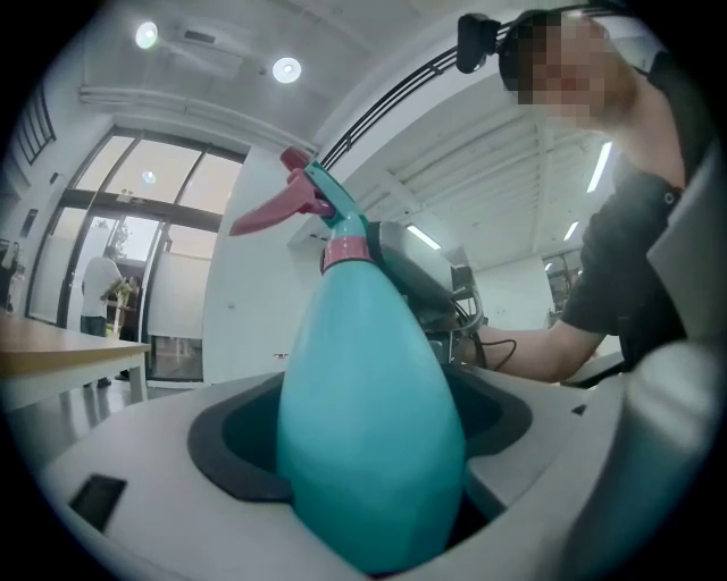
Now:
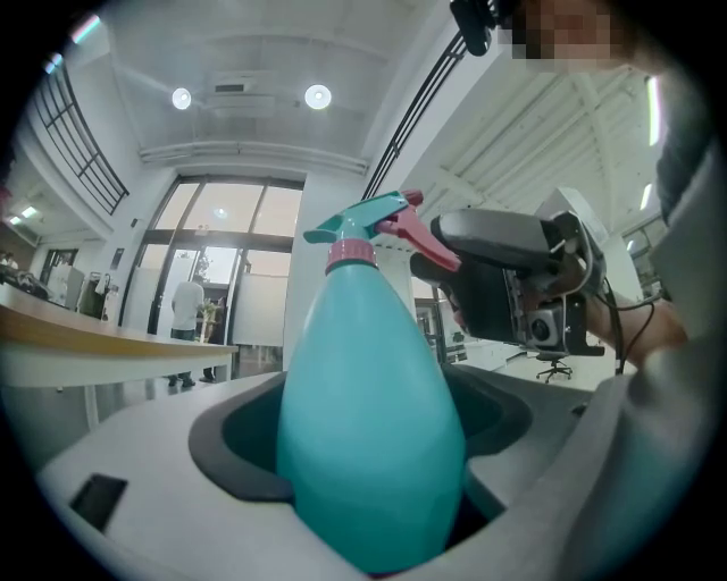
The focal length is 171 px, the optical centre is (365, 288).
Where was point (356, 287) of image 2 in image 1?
moved
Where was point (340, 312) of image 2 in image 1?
moved
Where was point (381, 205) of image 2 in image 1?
moved
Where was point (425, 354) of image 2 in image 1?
moved
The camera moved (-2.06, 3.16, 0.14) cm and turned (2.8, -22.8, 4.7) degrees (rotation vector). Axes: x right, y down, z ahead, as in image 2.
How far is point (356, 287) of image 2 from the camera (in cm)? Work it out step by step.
In image 1: it moved, so can't triangulate
Depth by eye ≈ 7.8 cm
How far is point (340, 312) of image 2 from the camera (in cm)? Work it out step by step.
In image 1: it moved, so can't triangulate
Depth by eye ≈ 6.9 cm
